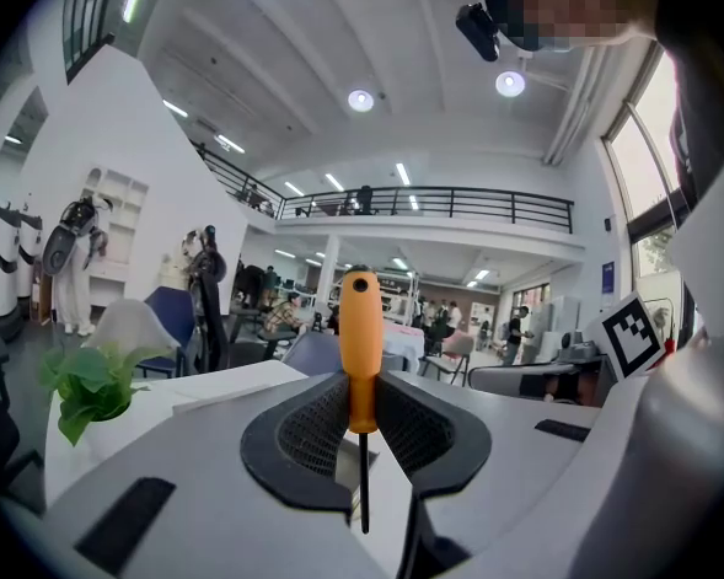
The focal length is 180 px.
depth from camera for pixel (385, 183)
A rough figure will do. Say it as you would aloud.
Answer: six hundred thirty-two centimetres
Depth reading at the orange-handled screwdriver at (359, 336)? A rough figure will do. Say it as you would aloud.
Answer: ten centimetres
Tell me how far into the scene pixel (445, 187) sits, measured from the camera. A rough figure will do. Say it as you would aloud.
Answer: three hundred thirty-three centimetres
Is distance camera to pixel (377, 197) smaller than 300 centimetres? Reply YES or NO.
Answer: NO
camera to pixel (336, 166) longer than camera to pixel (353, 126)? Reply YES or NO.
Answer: YES
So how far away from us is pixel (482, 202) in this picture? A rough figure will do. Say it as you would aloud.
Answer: three hundred twenty-one centimetres
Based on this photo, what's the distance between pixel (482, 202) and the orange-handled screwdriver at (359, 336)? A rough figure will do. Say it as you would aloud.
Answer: four hundred thirty-six centimetres
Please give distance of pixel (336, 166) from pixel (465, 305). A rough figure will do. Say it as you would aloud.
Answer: six hundred thirty-eight centimetres
